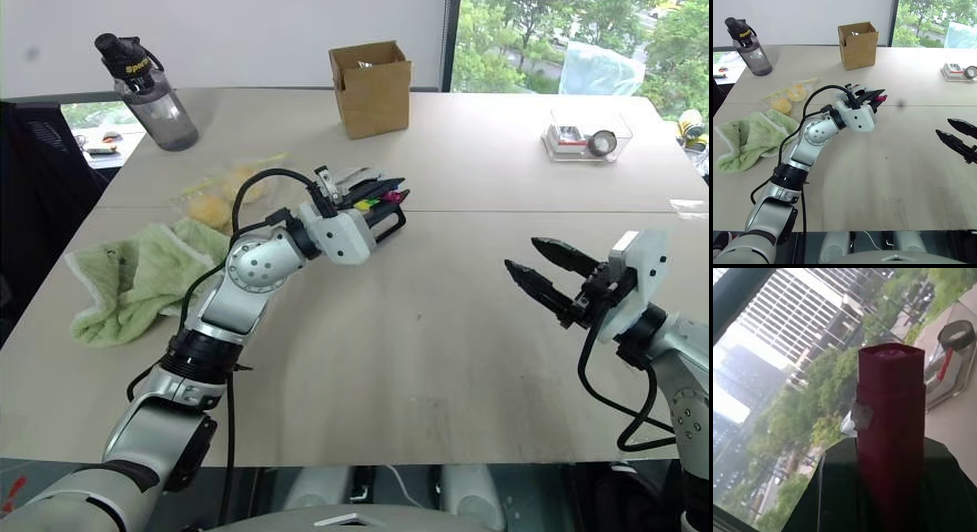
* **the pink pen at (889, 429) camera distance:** 66 millimeters.
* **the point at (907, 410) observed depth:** 66 millimeters.
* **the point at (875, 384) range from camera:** 65 millimeters.
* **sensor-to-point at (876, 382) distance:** 65 millimeters.
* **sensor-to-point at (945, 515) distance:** 64 millimeters.
